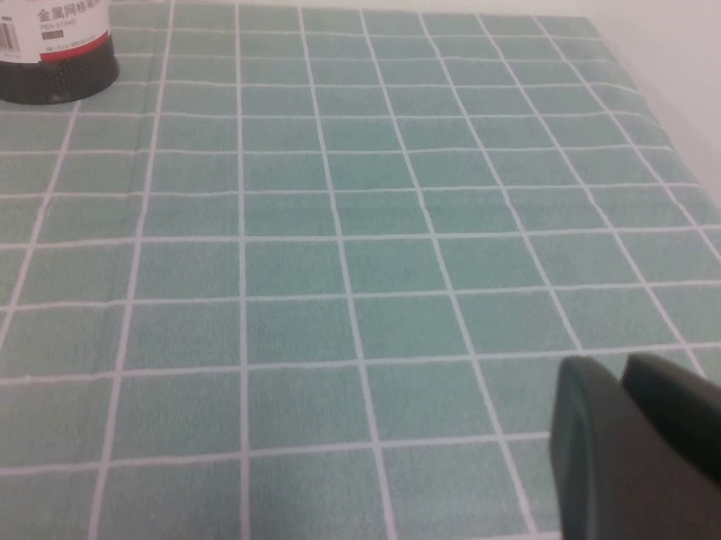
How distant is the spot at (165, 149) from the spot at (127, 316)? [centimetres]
Close to 14.2 cm.

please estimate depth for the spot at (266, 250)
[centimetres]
Close to 35.4 cm.

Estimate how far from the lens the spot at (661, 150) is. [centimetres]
The depth is 48.6 cm.

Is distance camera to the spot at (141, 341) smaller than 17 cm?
No

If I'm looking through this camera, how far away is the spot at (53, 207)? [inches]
It's roughly 13.9 in from the lens.

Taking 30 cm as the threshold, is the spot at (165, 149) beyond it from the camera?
Yes

